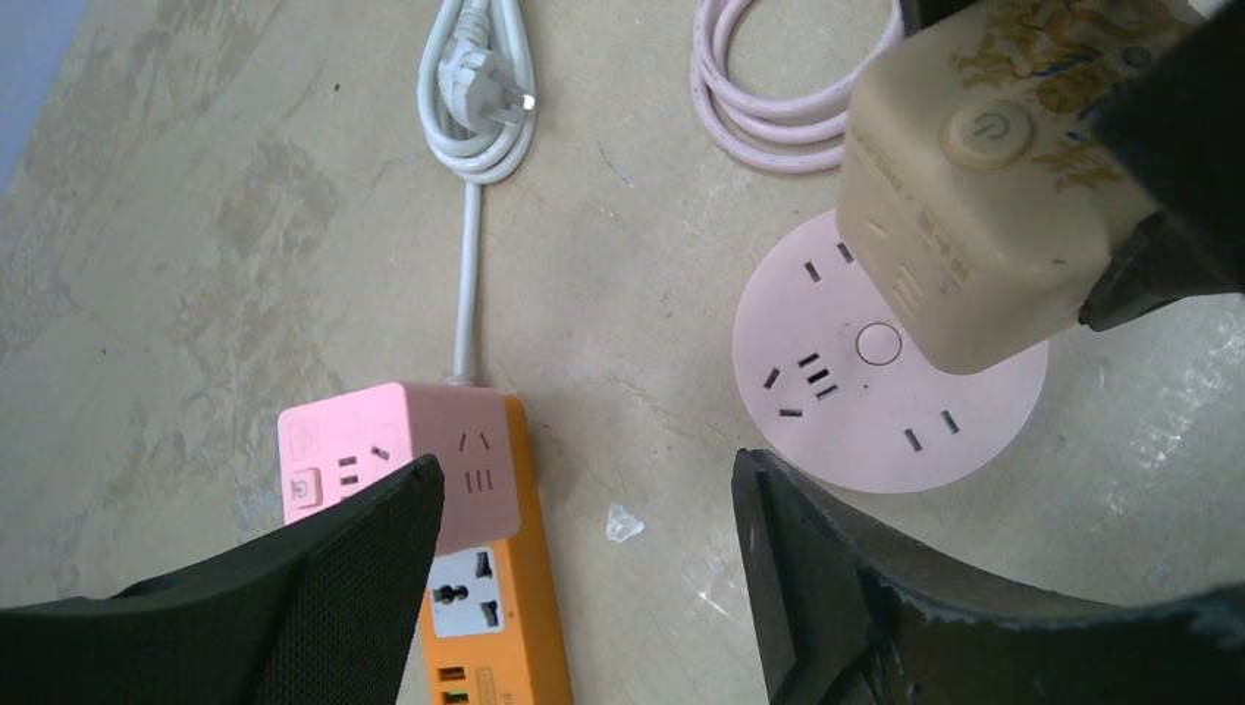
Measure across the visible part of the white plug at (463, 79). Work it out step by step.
Physical size ≈ 3.2 cm
Endpoints: (440, 91), (506, 58)
Size in the image = √((506 − 440)² + (91 − 58)²) = 74 px
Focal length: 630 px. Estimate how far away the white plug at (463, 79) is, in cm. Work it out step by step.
Distance = focal length × physical size / size in the image = 630 × 3.2 / 74 = 27.2 cm
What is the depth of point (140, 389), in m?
0.39
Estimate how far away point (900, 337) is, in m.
0.21
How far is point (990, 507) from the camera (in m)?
0.22
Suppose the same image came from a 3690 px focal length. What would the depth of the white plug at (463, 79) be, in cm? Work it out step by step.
Distance = focal length × physical size / size in the image = 3690 × 3.2 / 74 = 159.6 cm
